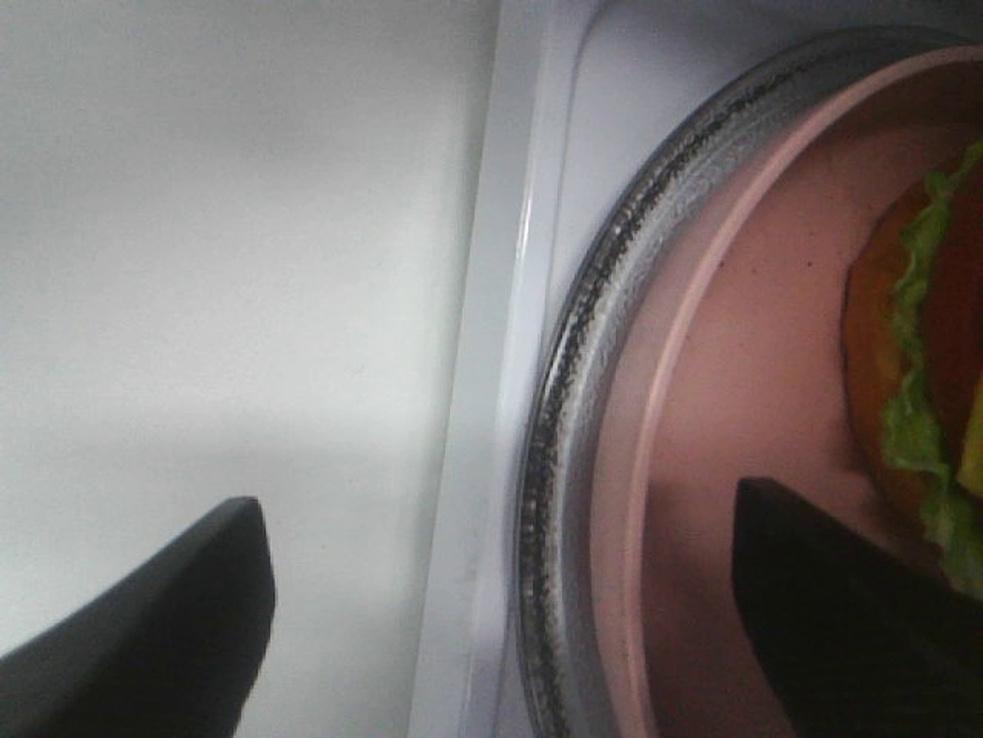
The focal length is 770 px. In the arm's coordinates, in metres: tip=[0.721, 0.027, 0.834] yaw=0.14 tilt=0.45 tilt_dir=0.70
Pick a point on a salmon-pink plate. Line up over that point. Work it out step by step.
Salmon-pink plate: at (728, 377)
Where the gripper would land: (367, 443)
Gap right in the picture: about 0.072 m
Gap up in the picture: about 0.022 m
Picture right, in the arm's axes = (cos(yaw), sin(yaw)) = (cos(0.14), sin(0.14)) = (0.990, 0.140)
Picture up, in the arm's axes = (-sin(yaw), cos(yaw)) = (-0.140, 0.990)
Move = gap right * picture right + gap up * picture up = 0.072 * (0.990, 0.140) + 0.022 * (-0.140, 0.990) = (0.068, 0.032) m
New position = tip + move = (0.721, 0.027) + (0.068, 0.032) = (0.789, 0.059) m
Distance to move = sqrt(0.068^2 + 0.032^2) = 0.075 m
Lined up before the move (within 0.02 m)? 0.075 >= 0.02, so no
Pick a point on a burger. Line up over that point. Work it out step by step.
Burger: at (913, 311)
Where the gripper would land: (367, 443)
Gap right in the picture: about 0.102 m
Gap up in the picture: about 0.039 m
Picture right, in the arm's axes = (cos(yaw), sin(yaw)) = (cos(0.14), sin(0.14)) = (0.990, 0.140)
Picture up, in the arm's axes = (-sin(yaw), cos(yaw)) = (-0.140, 0.990)
Move = gap right * picture right + gap up * picture up = 0.102 * (0.990, 0.140) + 0.039 * (-0.140, 0.990) = (0.096, 0.053) m
New position = tip + move = (0.721, 0.027) + (0.096, 0.053) = (0.817, 0.080) m
Distance to move = sqrt(0.096^2 + 0.053^2) = 0.110 m
Lined up before the move (within 0.02 m)? 0.110 >= 0.02, so no
